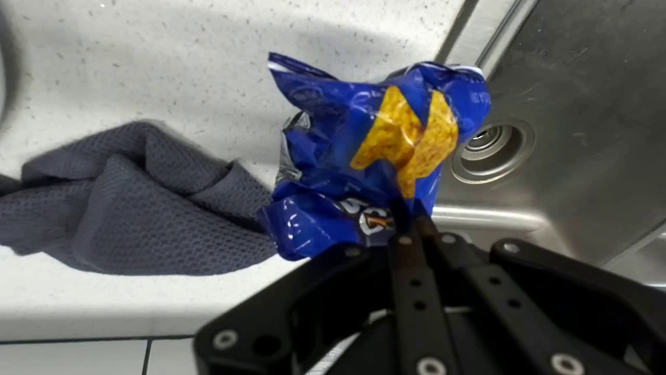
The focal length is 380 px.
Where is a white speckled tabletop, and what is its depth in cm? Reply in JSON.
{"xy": [182, 67], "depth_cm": 23.0}
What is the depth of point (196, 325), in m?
0.482
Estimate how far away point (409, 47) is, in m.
0.241
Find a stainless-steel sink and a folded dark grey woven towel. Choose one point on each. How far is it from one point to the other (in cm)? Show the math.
Stainless-steel sink: at (599, 129), depth ≈ 47.5 cm
Folded dark grey woven towel: at (140, 208), depth ≈ 24.7 cm
Gap across the image ≈ 46.1 cm
Depth gap = 47.5 - 24.7 = 22.8 cm
Straight-line distance = √(gap across the image² + depth gap²) = √(46.1² + 22.8²) = 51.4 cm
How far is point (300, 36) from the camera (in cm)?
22.6
